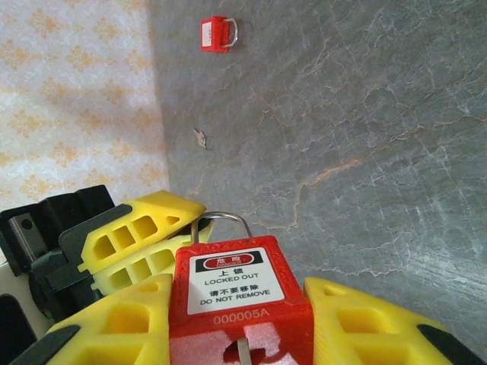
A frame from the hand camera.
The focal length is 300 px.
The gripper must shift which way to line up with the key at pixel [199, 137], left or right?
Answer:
left
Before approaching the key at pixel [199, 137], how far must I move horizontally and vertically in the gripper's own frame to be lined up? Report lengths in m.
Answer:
left 0.08 m, down 0.08 m
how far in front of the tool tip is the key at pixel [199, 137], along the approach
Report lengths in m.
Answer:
around 0.41 m
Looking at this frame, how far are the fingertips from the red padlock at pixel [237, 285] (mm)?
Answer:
around 11 mm
